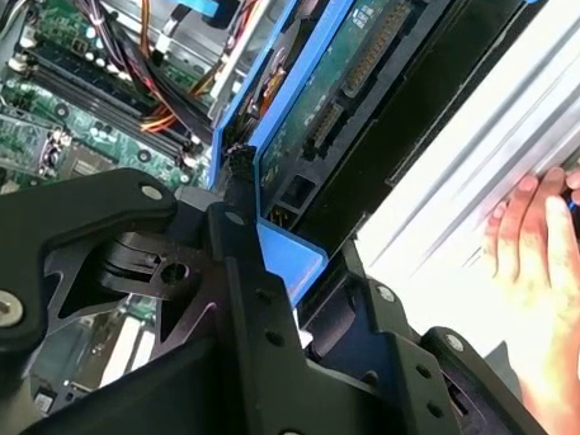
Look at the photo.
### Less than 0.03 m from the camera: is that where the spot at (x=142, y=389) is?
No.

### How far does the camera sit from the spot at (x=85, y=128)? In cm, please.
40.7 cm from the camera.

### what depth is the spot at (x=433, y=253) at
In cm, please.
I'd say 49.1 cm.

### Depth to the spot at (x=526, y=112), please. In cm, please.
Approximately 43.0 cm.

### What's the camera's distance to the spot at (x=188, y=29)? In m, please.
The depth is 0.389 m.

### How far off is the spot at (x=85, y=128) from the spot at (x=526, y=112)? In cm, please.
Around 36.0 cm.

